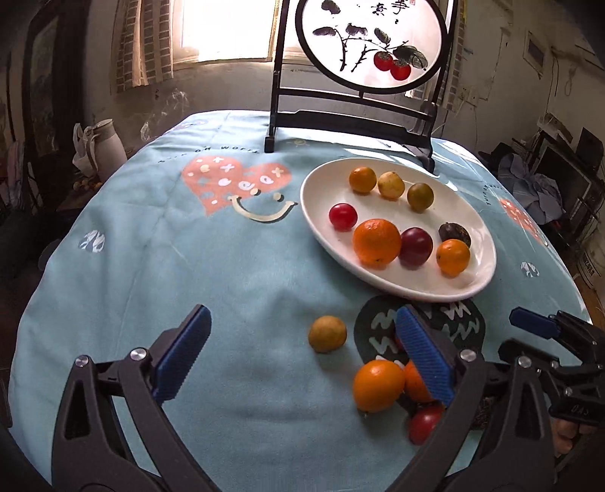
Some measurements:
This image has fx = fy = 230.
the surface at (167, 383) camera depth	0.061 m
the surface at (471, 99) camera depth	0.856 m
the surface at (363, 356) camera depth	0.159 m
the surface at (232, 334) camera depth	0.157 m
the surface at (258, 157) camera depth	0.359 m
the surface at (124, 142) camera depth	0.908 m
